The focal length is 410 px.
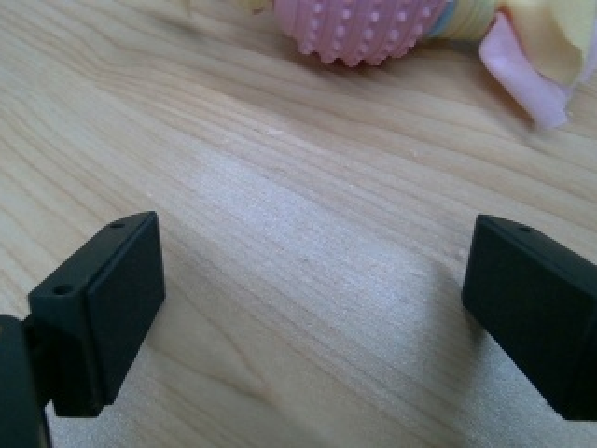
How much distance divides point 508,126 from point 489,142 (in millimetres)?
10

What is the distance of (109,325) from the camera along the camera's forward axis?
2.58 inches

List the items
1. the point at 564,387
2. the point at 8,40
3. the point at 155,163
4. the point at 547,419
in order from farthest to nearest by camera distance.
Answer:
the point at 8,40 → the point at 155,163 → the point at 547,419 → the point at 564,387

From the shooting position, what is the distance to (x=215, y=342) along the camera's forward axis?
3.77 inches

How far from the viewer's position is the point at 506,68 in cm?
12.8

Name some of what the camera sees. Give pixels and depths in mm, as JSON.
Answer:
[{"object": "toy", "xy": [370, 28], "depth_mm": 112}]

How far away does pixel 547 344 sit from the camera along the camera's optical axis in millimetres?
67

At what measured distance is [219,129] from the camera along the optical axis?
12.6cm

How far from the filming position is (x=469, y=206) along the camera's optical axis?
0.117 m

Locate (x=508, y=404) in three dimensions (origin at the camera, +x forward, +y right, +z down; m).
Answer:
(0.093, 0.047, 0.041)

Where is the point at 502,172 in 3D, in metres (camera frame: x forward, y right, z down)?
(0.123, 0.061, -0.015)

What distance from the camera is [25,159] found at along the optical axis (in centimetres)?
11.7

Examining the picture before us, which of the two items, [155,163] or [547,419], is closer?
[547,419]

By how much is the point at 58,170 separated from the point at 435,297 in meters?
0.111

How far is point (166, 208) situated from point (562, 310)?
3.65 inches

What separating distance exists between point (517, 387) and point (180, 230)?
0.091 m

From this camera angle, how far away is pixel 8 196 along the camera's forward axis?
0.111m
